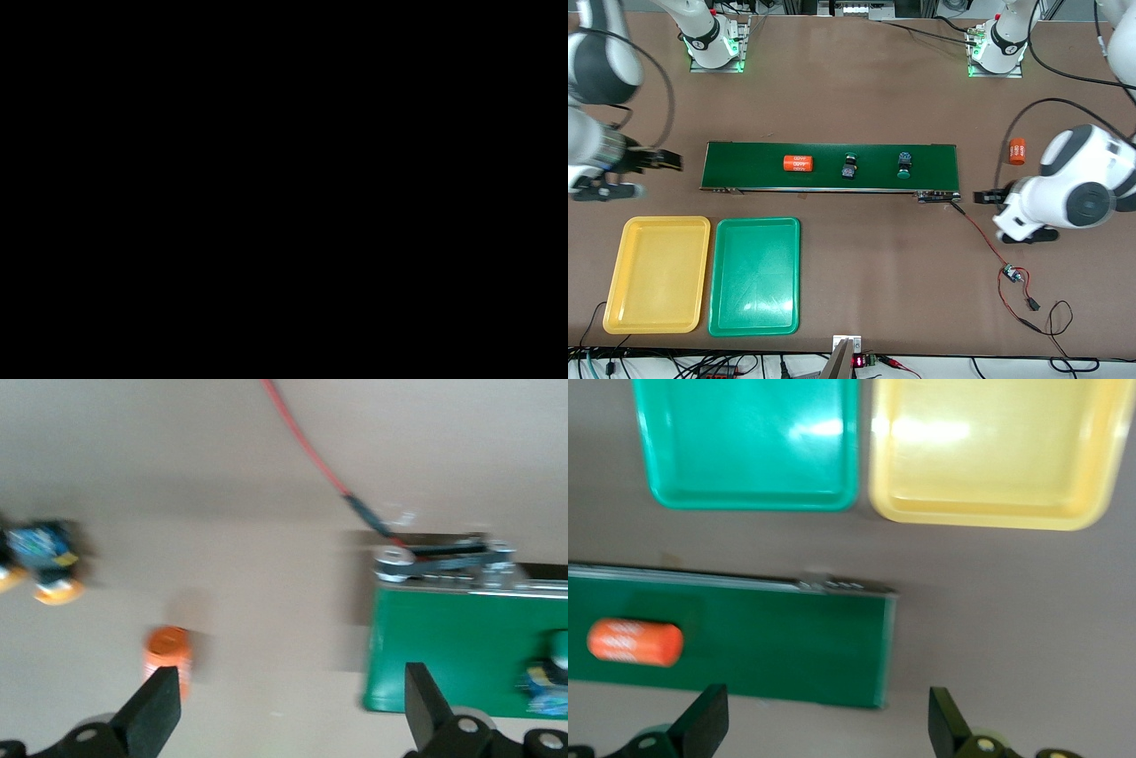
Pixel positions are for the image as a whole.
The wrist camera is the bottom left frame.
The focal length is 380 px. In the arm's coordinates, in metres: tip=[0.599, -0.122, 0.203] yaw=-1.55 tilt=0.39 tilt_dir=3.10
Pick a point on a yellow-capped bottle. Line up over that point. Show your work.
Yellow-capped bottle: pixel (44, 562)
Spot straight below the gripper: (311, 490)
Gap right in the image ≈ -0.255 m
Gap up in the image ≈ -0.059 m
Image right, in the arm's axes = (cos(yaw), sin(yaw)) = (cos(-1.55), sin(-1.55)) = (0.021, -1.000)
Image up, in the arm's axes = (-sin(yaw), cos(yaw)) = (1.000, 0.021)
Move = gap right * image right + gap up * image up = -0.255 * (0.021, -1.000) + (-0.059) * (1.000, 0.021) = (-0.064, 0.254) m
Target = tip + move = (0.599, -0.122) + (-0.064, 0.254) = (0.535, 0.132) m
Distance to move = sqrt((-0.064)^2 + 0.254^2) = 0.262 m
Lined up before moving (within 0.02 m)? 0.262 >= 0.02, so no
